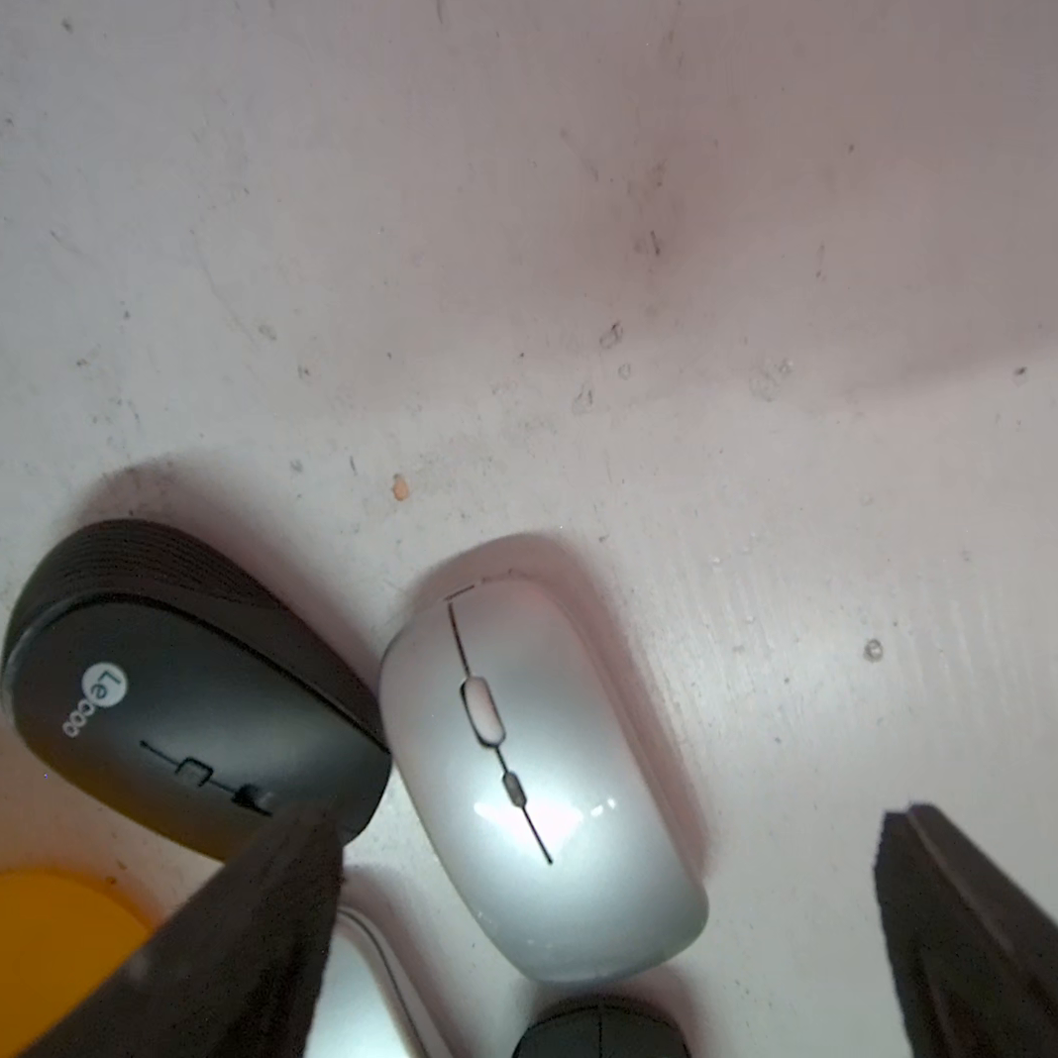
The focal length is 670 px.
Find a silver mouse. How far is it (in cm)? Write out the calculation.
Location: (511, 750)
Endpoints: (443, 602), (619, 977)
Size in the image = √((619 − 443)² + (977 − 602)²) = 414 px
Physical size ≈ 10.8 cm
Depth = focal length × physical size ÷ size in the image = 670 × 10.8 ÷ 414 = 17.5 cm
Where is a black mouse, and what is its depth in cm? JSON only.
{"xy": [174, 692], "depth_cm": 15.3}
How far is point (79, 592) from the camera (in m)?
0.15
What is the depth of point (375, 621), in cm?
17.8
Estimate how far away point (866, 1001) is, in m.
0.20
